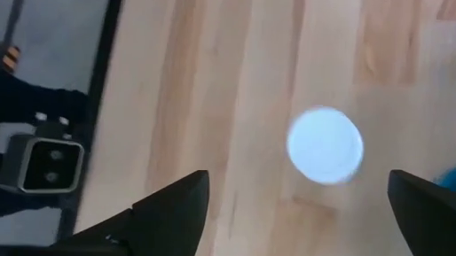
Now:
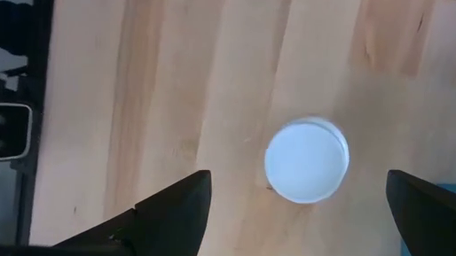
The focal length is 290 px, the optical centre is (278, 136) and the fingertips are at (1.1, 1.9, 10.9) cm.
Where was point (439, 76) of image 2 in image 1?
[435, 81]
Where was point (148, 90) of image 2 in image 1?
[182, 122]
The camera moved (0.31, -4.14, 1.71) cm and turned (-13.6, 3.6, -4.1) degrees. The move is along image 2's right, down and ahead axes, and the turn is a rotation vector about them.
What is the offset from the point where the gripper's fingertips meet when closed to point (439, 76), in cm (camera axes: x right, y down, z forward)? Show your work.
In image 1: (435, 81)
Lens distortion: small
Corrected for the turn = (435, 81) rotated by (13.6, -3.6, 4.1) degrees = (428, 20)
Parallax in y = 20 - 76 = -56 px
Pixels from centre = 20 - 136 = -116 px
Depth = (focal length × move down - pixels from centre × move ahead) / parallax = (290 × (-4.14) - (-116) × 1.71) / (-56) = (-1200.6 - (-198.36)) / (-56) = -1002.24 / (-56) = 17.9 cm
Right of the camera ≈ 10.1 cm
Down from the camera ≈ -3.7 cm
Offset = (right, down, depth) - fingertips = (10.1, -3.7, 17.9) - (1.1, 1.9, 10.9) = (9.0, -5.6, 7.0) cm
Between the fingers? no
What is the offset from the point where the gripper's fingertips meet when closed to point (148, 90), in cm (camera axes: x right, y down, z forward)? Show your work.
In image 1: (182, 122)
Lens distortion: small
Corrected for the turn = (182, 122) rotated by (13.6, -3.6, 4.1) degrees = (160, 42)
Parallax in y = 42 - 90 = -48 px
Pixels from centre = 42 - 136 = -94 px
Depth = (focal length × move down - pixels from centre × move ahead) / parallax = (290 × (-4.14) - (-94) × 1.71) / (-48) = (-1200.6 - (-160.74)) / (-48) = -1039.86 / (-48) = 21.7 cm
Right of the camera = (x - centre x) × depth / focal length = (148 - 278) × 21.7 / 290 = -9.7 cm
Down from the camera = (y - centre y) × depth / focal length = (90 - 136) × 21.7 / 290 = -3.4 cm
Offset = (right, down, depth) - fingertips = (-9.7, -3.4, 21.7) - (1.1, 1.9, 10.9) = (-10.8, -5.3, 10.8) cm
Between the fingers? no
